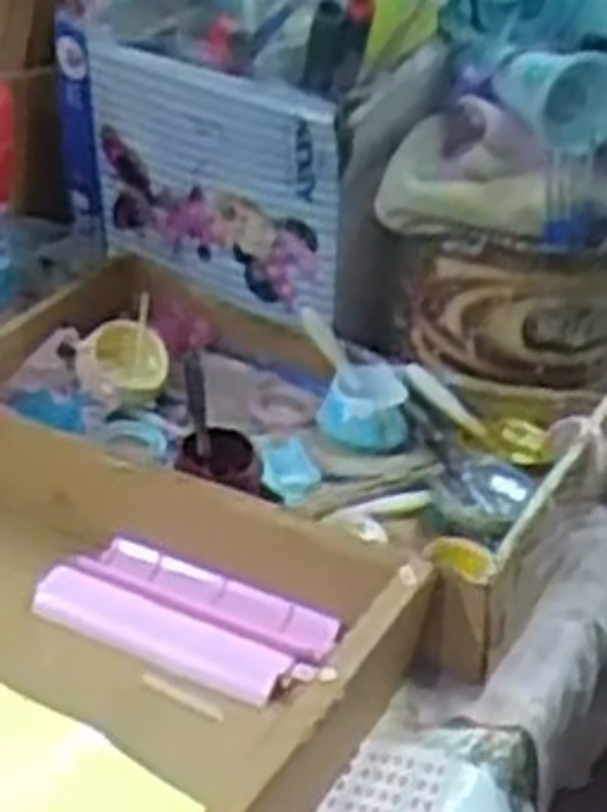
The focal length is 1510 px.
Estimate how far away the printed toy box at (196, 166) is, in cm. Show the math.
Edge pixels: (62, 12), (329, 316)
Physical span ~ 22.1 cm
Apparent span = sqrt((329 - 62)**2 + (316 - 12)**2) = 405 px
Depth = focal length * physical span / apparent span = 1510 * 22.1 / 405 = 82.4 cm
